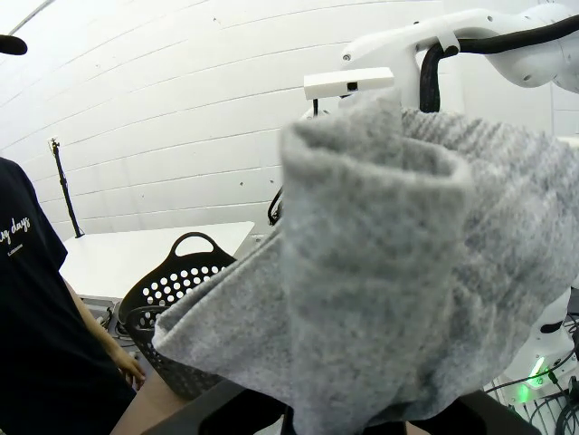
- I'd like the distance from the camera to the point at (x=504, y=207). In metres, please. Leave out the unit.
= 0.06
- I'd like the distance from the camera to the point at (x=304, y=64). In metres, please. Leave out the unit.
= 1.58
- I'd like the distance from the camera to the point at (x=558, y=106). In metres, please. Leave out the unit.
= 1.28
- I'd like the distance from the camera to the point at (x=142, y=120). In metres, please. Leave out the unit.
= 1.80
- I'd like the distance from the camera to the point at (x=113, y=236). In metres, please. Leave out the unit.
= 1.43
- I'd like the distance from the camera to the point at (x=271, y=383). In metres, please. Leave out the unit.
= 0.08
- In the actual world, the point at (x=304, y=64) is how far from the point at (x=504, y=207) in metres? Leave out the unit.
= 1.72
